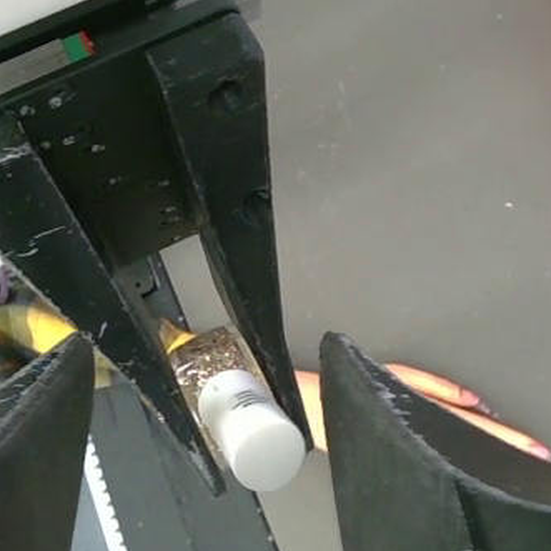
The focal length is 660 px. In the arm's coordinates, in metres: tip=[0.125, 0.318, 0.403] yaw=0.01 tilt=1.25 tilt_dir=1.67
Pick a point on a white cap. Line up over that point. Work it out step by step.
White cap: at (263, 446)
Spot straight below the gripper: (226, 360)
Error right in the image ≈ 0.014 m
Error up in the image ≈ -0.024 m
Image right, in the arm's axes = (cos(yaw), sin(yaw)) = (cos(0.01), sin(0.01)) = (1.000, 0.010)
Image up, in the arm's axes = (-sin(yaw), cos(yaw)) = (-0.010, 1.000)
Move = error right × image right + error up × image up = 0.014 × (1.000, 0.010) + (-0.024) × (-0.010, 1.000) = (0.014, -0.024) m
Goal = tip + move = (0.125, 0.318) + (0.014, -0.024) = (0.139, 0.294) m
Distance to move = √(0.014² + (-0.024)²) = 0.028 m
Lined up before moving (within 0.02 m)? 0.028 ≥ 0.02, so no
